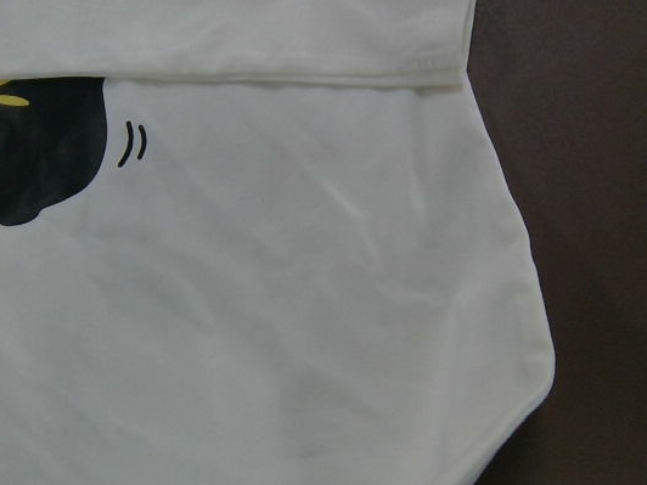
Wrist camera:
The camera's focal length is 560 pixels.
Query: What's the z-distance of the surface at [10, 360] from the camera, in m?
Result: 0.259
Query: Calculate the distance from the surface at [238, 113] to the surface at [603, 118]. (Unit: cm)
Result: 15.3
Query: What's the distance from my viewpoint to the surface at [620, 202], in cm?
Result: 22.0
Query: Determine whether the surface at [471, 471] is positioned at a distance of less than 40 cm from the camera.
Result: Yes
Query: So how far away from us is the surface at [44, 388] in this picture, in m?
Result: 0.253
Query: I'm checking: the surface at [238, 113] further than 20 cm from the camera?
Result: Yes
